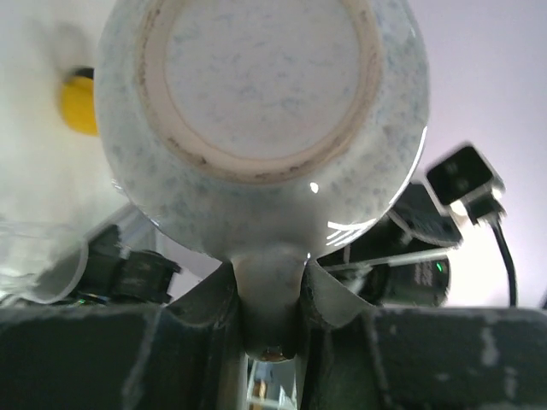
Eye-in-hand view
Q1. Determine whether the surface at 112,249 or the surface at 413,102 is closer to the camera. Format: JSON
A1. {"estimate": "surface at 413,102"}

Q2. Estimate the distance between the camera and the surface at 129,104. (Unit: inches) Format: JSON
A2. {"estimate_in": 3.7}

Q3. which of the surface at 443,143 and the surface at 285,200 does the camera see from farther away
Format: JSON
A3. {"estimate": "surface at 443,143"}

